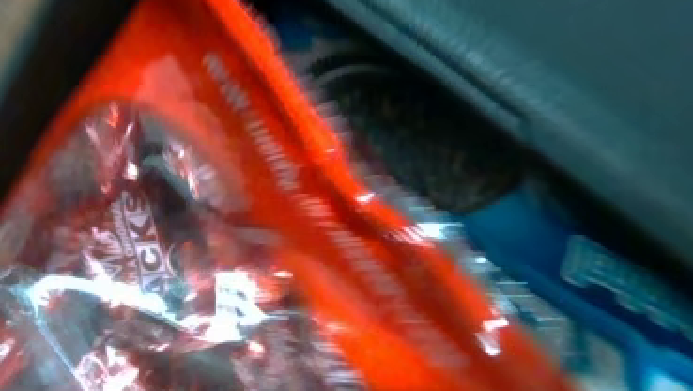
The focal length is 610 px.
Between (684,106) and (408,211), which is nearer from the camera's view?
(408,211)

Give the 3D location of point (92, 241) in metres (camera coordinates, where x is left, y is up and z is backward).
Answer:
(0.047, -0.009, -0.111)

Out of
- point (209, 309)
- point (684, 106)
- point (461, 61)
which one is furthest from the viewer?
point (684, 106)

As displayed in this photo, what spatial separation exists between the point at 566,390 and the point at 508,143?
4.6cm

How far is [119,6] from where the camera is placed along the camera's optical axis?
0.365 feet

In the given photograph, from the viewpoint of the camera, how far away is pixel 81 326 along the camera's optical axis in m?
0.111

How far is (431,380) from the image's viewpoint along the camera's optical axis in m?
0.097

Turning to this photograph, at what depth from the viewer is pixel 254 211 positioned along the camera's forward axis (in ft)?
0.336

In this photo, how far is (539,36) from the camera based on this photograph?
154 millimetres

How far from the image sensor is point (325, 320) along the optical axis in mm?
99

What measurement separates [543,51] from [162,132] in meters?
0.096

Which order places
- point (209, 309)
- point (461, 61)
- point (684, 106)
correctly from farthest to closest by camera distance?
point (684, 106), point (209, 309), point (461, 61)

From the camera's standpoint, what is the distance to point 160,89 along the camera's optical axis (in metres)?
0.107

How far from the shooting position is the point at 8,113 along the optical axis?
0.109 meters

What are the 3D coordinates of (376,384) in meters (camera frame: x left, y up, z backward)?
(-0.005, -0.031, -0.099)

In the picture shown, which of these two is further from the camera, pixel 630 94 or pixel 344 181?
pixel 630 94

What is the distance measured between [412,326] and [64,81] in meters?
0.077

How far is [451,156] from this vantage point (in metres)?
0.119

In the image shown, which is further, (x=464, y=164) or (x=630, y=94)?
(x=630, y=94)

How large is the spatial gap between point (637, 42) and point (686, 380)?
0.079 metres

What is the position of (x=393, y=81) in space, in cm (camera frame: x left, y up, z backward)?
(-0.9, 2.2, -12.3)

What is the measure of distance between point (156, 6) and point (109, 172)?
0.102 feet
